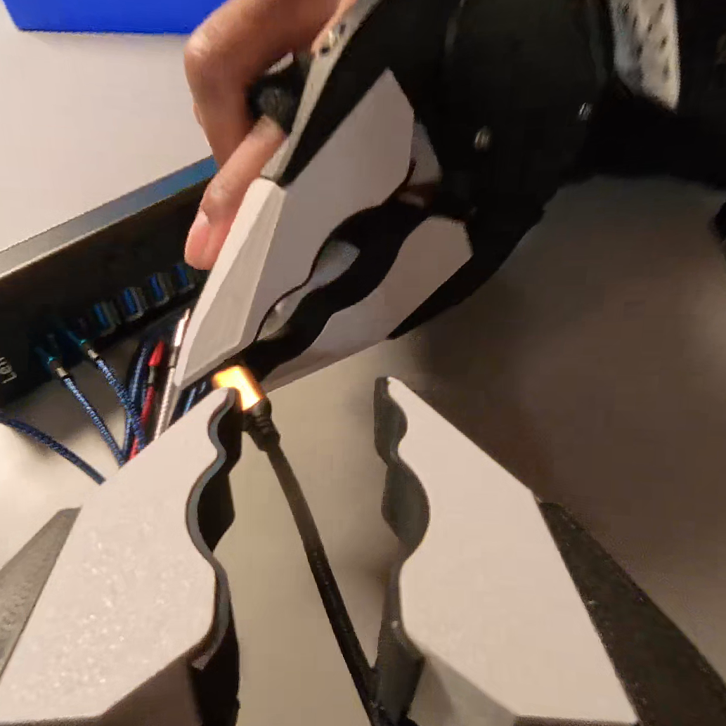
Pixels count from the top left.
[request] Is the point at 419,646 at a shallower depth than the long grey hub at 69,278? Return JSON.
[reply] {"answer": true}
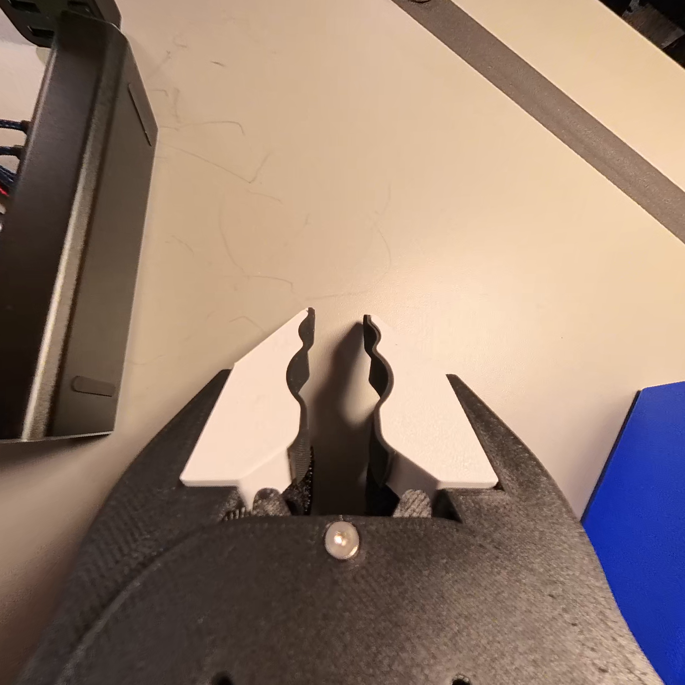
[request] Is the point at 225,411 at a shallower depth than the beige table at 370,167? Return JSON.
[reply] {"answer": true}
